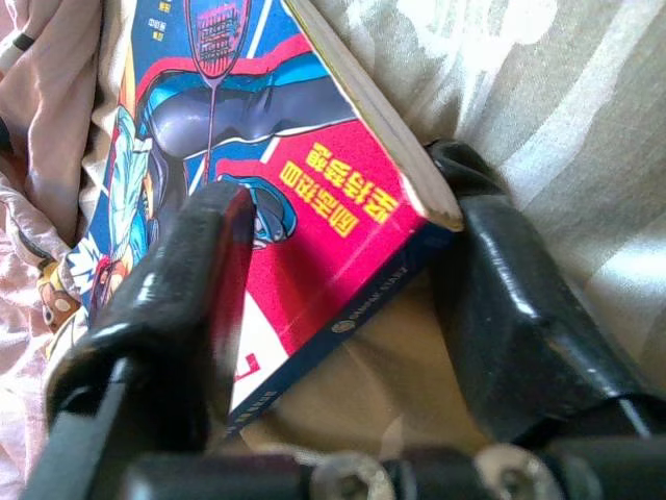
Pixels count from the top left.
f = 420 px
> What's the distance from my viewpoint to the spot at column 28, row 442 (cm)?
~28.2 cm
> What's the distance to the spot at column 430, row 456 from the camera position (cm)?
~5.3 cm
> What's nearer the camera in this picture, the spot at column 307, row 308 or the spot at column 186, row 30?
the spot at column 307, row 308
> Where along the depth axis is the spot at column 72, row 46, counting from the camera (cm)?
~25.0 cm
> How far is the spot at column 28, row 442 to the spot at column 247, row 123 (cm)?
~29.3 cm
> which is nearer, the spot at column 247, row 123 or the spot at column 471, row 215
the spot at column 471, row 215
